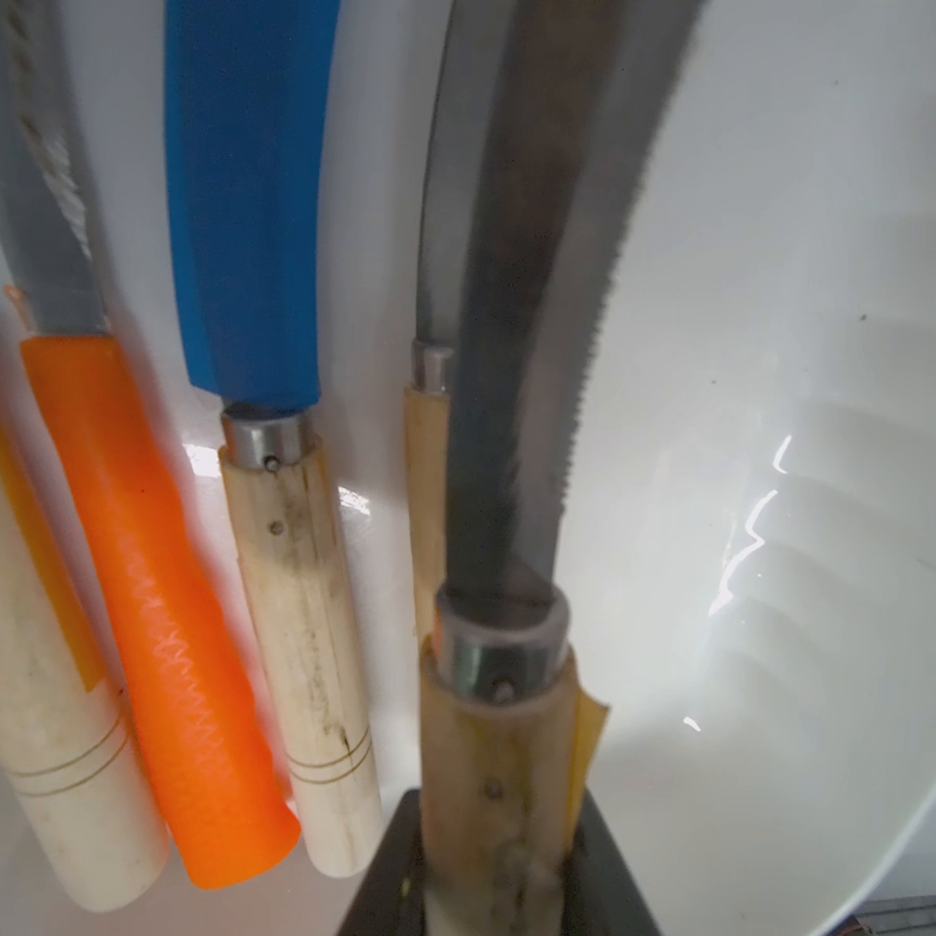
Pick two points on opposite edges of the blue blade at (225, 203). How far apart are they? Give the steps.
Actual size ≈ 2.5 cm
Edge pixels: (169, 202), (316, 205)
Apparent size = √((316 - 169)² + (205 - 202)²) = 147 px
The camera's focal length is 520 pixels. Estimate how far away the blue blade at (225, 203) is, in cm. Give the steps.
Distance = focal length · actual size / apparent size = 520 · 2.5 / 147 = 8.8 cm
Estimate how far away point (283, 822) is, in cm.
16.2
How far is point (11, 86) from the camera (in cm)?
8.2
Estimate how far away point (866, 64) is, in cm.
11.4
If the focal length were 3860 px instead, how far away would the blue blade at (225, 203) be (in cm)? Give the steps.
Distance = focal length · actual size / apparent size = 3860 · 2.5 / 147 = 65.6 cm
